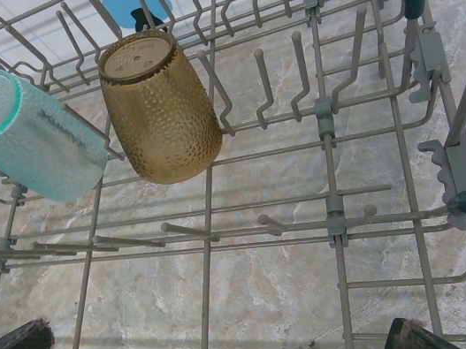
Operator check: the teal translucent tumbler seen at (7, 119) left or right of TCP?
left
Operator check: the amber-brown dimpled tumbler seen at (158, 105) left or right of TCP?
left
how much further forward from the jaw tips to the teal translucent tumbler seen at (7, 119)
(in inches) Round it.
6 inches
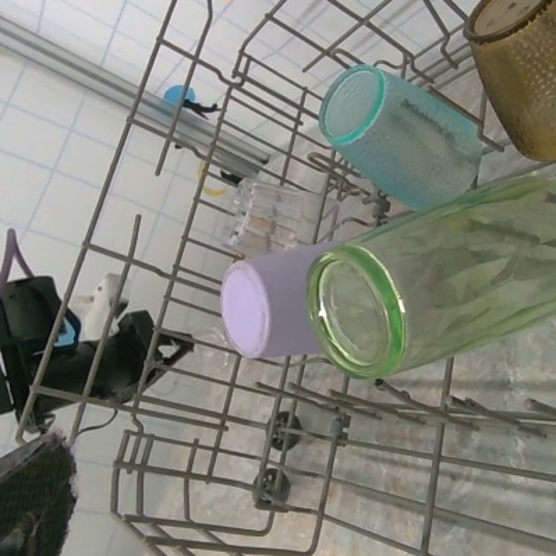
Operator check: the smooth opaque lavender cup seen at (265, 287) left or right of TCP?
left
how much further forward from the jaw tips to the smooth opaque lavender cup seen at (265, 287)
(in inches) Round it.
8 inches
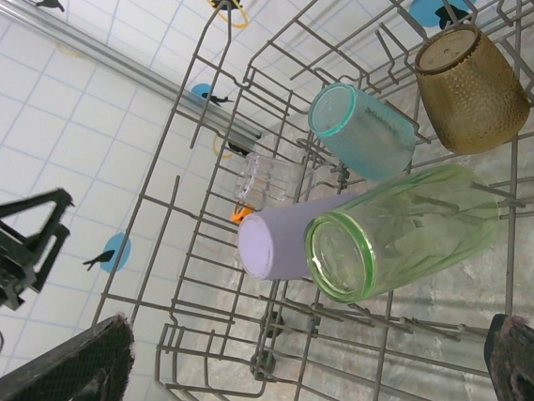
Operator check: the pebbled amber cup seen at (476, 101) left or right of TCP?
right
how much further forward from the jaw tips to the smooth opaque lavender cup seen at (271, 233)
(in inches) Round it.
8 inches
